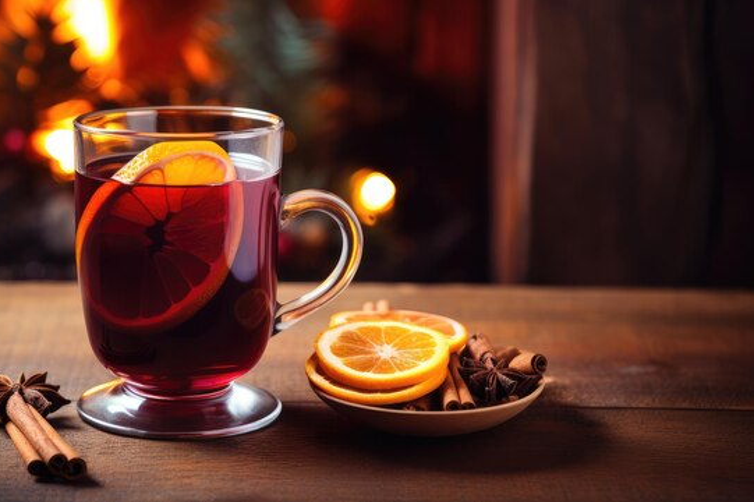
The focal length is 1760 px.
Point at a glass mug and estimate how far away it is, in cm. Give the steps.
Pixel: (188, 265)
Edge pixels: (183, 435), (194, 106)
Size in pixels = sqrt((194 - 183)^2 + (435 - 106)^2) = 329 px
Physical size ≈ 13.3 cm
Distance = focal length * physical size / size in pixels = 1760 * 13.3 / 329 = 71.1 cm
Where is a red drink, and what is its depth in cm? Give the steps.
Pixel: (179, 276)
Edge pixels: (167, 187), (190, 391)
Size in pixels = sqrt((190 - 167)^2 + (391 - 187)^2) = 205 px
Physical size ≈ 8.2 cm
Distance = focal length * physical size / size in pixels = 1760 * 8.2 / 205 = 70.4 cm
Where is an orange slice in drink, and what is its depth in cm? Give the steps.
Pixel: (160, 236)
Edge pixels: (108, 322), (215, 144)
Size in pixels = sqrt((215 - 108)^2 + (322 - 144)^2) = 208 px
Physical size ≈ 8.3 cm
Distance = focal length * physical size / size in pixels = 1760 * 8.3 / 208 = 70.2 cm
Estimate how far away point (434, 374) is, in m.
0.697
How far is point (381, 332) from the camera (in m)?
0.735
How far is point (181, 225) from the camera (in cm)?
69.6
